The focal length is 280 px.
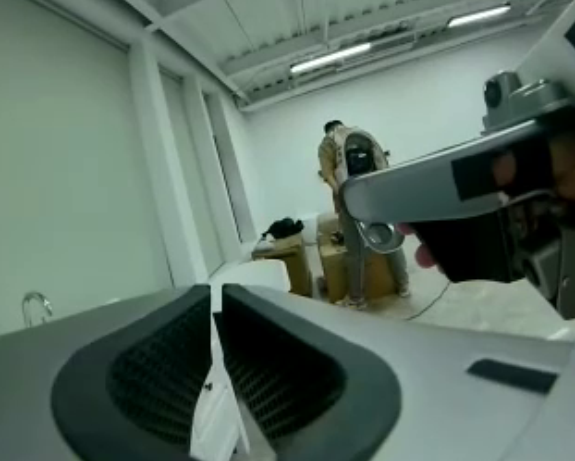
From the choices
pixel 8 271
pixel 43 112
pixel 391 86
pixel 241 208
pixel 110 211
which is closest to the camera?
pixel 8 271

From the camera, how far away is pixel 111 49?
1.46 metres

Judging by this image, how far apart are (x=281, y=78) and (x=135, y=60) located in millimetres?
3141

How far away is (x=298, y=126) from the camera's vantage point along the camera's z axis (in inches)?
183.85

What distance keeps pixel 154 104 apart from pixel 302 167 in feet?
10.88

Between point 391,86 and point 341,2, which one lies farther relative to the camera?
point 391,86

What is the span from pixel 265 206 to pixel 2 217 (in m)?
4.28

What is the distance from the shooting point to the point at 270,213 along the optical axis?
16.423 ft

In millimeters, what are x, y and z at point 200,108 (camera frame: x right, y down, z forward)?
(-907, -1299, 2691)

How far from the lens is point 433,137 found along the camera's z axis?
4622mm

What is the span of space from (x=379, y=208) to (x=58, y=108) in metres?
1.58

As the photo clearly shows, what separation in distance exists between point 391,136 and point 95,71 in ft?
14.95

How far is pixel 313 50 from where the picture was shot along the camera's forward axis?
3.38 meters

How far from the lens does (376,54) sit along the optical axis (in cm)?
397.5

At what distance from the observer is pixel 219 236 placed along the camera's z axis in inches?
117.12

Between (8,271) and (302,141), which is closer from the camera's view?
(8,271)

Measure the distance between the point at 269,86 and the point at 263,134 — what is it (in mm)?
870

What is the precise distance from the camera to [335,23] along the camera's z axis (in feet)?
9.86

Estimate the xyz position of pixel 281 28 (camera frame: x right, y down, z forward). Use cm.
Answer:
(4.2, -233.8, 276.3)

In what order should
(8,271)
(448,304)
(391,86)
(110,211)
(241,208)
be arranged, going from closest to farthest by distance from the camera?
(8,271) → (110,211) → (448,304) → (241,208) → (391,86)

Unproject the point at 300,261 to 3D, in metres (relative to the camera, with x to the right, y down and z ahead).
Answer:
(0.121, 0.290, 2.682)

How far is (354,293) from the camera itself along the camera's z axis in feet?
7.82

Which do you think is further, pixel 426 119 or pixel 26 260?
pixel 426 119
